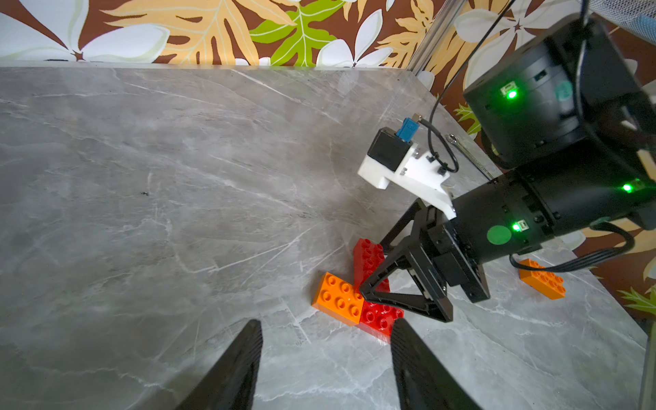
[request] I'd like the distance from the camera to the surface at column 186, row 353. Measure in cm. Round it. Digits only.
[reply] 19
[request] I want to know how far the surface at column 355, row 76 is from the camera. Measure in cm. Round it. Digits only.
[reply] 52
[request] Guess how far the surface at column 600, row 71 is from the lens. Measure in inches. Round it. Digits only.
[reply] 5
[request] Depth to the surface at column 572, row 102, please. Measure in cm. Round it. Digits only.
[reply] 13
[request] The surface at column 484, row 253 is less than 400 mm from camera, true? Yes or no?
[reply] yes
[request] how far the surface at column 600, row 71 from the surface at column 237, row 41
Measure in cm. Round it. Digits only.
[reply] 45
